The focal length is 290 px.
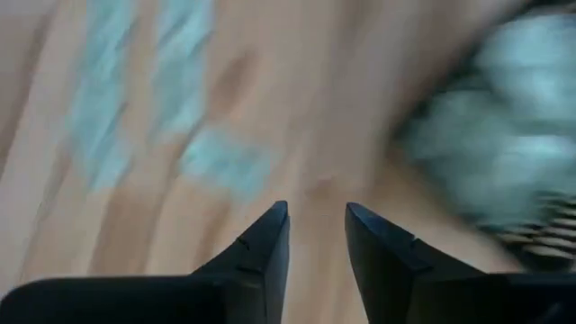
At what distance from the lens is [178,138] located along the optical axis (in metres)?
0.214

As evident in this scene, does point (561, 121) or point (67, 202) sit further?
point (67, 202)

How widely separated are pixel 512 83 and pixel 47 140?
1.018 feet

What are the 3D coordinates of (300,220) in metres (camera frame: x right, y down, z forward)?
(0.005, 0.040, 0.201)

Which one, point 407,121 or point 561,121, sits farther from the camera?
point 407,121

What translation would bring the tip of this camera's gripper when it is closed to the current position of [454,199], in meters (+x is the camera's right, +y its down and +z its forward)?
(0.079, 0.002, 0.053)

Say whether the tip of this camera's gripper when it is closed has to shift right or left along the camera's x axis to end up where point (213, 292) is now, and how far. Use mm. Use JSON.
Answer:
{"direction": "left", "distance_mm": 20}

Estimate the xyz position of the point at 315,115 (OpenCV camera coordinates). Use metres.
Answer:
(0.016, -0.033, 0.208)

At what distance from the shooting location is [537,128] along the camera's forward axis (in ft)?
0.468

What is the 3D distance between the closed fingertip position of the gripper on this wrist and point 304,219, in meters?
0.094

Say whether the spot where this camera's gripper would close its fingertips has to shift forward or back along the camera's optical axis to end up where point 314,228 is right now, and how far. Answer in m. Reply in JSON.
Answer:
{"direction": "forward", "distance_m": 0.090}

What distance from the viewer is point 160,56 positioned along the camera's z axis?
0.729 ft

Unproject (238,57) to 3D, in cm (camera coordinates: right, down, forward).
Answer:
(-4.0, -7.8, 21.7)

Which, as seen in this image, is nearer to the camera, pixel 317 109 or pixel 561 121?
pixel 561 121

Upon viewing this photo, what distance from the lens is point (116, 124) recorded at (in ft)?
0.720

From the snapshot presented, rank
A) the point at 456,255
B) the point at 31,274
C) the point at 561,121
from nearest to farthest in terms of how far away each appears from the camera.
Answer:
the point at 561,121 → the point at 456,255 → the point at 31,274

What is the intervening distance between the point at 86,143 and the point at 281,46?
0.164 m

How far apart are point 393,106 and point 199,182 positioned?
0.483 ft

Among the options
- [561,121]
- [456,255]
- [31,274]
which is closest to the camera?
[561,121]

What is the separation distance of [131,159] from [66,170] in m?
0.053

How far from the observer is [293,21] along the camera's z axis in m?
0.216

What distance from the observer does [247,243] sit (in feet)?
0.241

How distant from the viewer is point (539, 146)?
0.143 metres

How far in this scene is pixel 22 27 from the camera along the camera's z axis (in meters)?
0.234

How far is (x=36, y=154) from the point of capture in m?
0.223

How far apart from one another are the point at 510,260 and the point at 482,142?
0.299 feet

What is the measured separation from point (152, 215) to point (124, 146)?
0.056m
